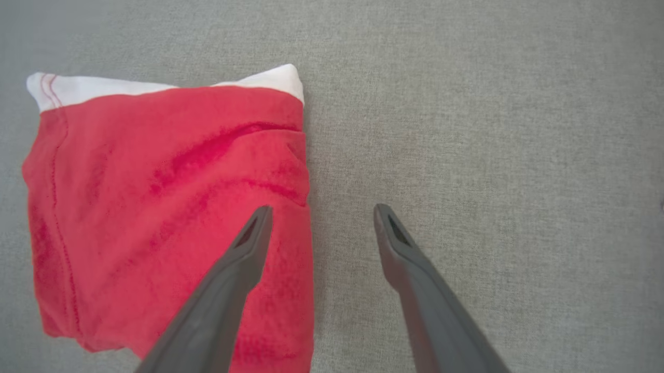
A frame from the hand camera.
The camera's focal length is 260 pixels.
<question>What's the camera's distance to the point at x=302, y=268?</question>
<answer>Approx. 13.9cm</answer>
<question>Depth to the point at x=333, y=242, please.</question>
<answer>Approx. 16.6cm</answer>
<question>ok so the point at x=324, y=238 and the point at x=320, y=46, which one is further away from the camera in this shot</question>
<answer>The point at x=320, y=46</answer>
<question>What depth would a depth sensor at the camera report for the point at x=193, y=180?</question>
<answer>Approx. 14.6cm</answer>
<question>Work out which of the point at x=434, y=46 and the point at x=141, y=92 is closer to the camera.</question>
<answer>The point at x=141, y=92</answer>
<question>What's the distance between the point at x=333, y=242 and the point at x=193, y=180?</question>
<answer>Approx. 9.2cm</answer>
